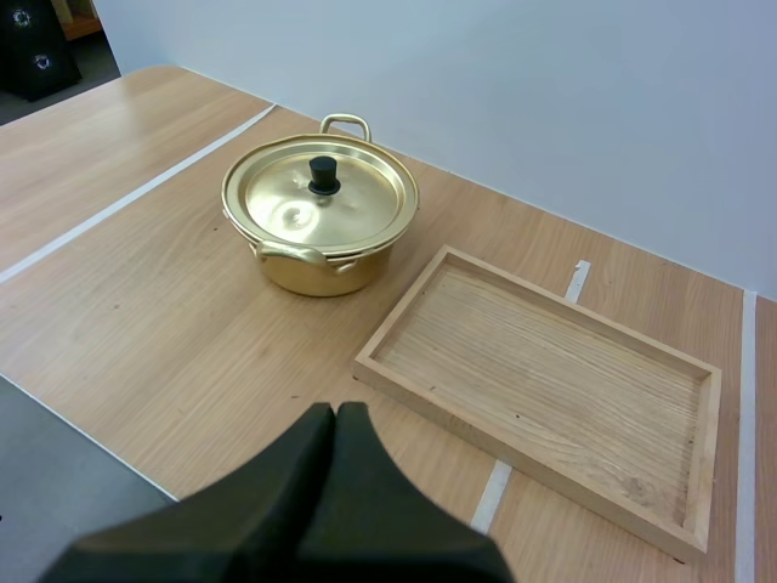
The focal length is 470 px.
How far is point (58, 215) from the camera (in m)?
0.463
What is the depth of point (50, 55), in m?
1.879
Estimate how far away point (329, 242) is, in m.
0.371
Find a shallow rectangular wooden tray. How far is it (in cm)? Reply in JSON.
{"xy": [395, 318], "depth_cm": 38.8}
